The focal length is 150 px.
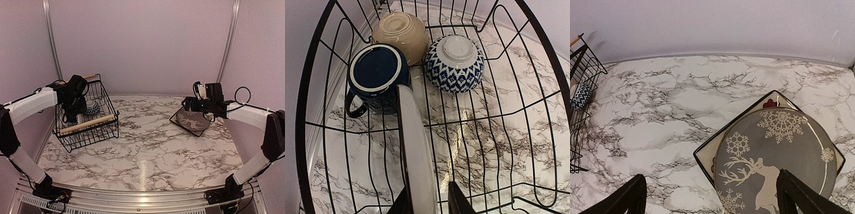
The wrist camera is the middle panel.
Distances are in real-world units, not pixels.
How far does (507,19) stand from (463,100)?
0.918ft

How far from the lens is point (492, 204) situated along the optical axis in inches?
9.24

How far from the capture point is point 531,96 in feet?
0.95

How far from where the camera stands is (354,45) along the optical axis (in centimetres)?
32.5

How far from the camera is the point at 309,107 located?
26.4cm

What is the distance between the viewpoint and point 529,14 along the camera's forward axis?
15.9cm

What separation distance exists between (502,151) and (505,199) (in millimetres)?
100

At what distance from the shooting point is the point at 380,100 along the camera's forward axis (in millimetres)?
181

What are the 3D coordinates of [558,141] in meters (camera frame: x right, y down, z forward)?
(0.306, 0.076, 0.264)

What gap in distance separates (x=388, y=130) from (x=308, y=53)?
187 millimetres

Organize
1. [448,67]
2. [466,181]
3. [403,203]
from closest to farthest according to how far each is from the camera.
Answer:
[403,203] → [448,67] → [466,181]

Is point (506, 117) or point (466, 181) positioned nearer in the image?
point (466, 181)

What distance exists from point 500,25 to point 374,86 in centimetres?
37.1

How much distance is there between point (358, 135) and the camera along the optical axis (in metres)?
0.27

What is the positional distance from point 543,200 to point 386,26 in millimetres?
482

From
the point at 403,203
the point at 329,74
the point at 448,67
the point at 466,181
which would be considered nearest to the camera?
the point at 403,203

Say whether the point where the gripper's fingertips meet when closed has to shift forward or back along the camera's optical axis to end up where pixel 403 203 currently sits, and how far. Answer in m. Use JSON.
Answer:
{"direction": "back", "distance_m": 0.027}

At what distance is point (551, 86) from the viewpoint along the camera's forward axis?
29.8 cm

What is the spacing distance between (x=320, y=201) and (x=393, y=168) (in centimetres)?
20.3

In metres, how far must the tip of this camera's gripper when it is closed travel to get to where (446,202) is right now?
0.18

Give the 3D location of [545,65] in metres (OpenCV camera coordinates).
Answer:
(0.313, -0.121, 0.312)

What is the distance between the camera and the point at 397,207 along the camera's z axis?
0.204 ft

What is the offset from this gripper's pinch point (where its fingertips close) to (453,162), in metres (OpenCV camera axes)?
(0.040, 0.041, 0.163)

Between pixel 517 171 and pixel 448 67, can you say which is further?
pixel 517 171

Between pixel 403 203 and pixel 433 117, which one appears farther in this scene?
pixel 433 117

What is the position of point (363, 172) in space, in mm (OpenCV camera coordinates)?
(-127, 119, 249)

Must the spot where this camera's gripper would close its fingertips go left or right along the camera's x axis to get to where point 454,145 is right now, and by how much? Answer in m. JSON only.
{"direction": "right", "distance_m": 0.043}
